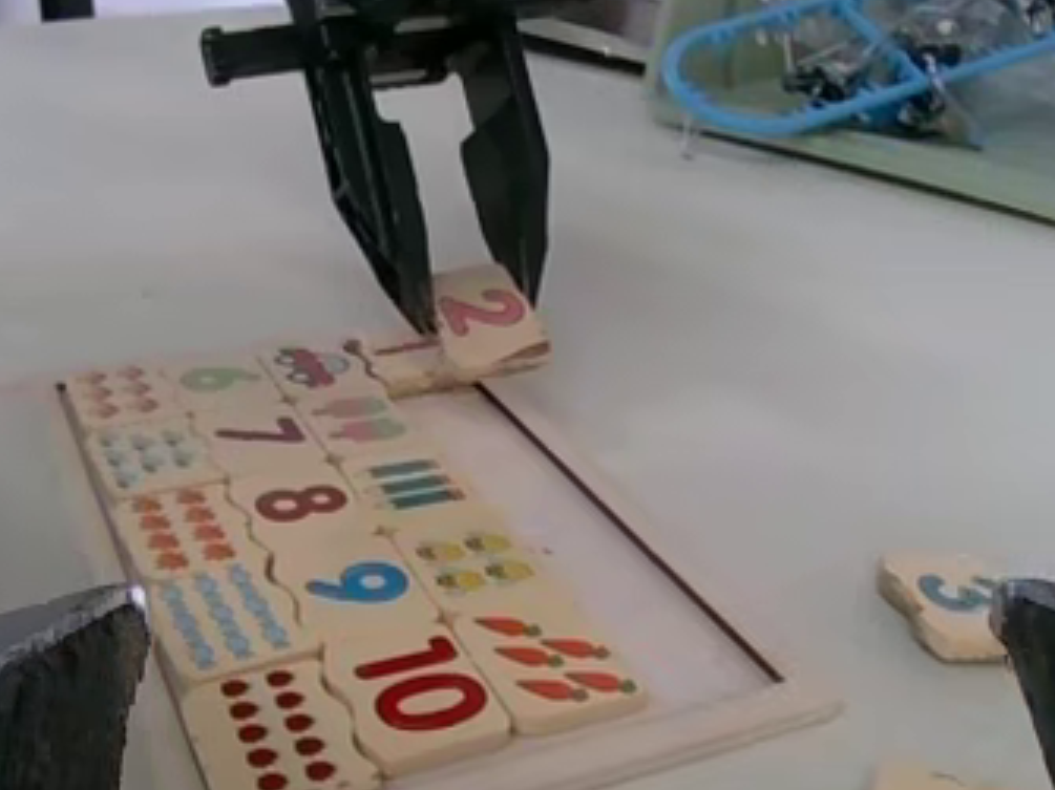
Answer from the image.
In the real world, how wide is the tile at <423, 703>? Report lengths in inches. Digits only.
1.0

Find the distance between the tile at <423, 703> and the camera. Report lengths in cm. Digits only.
23.2

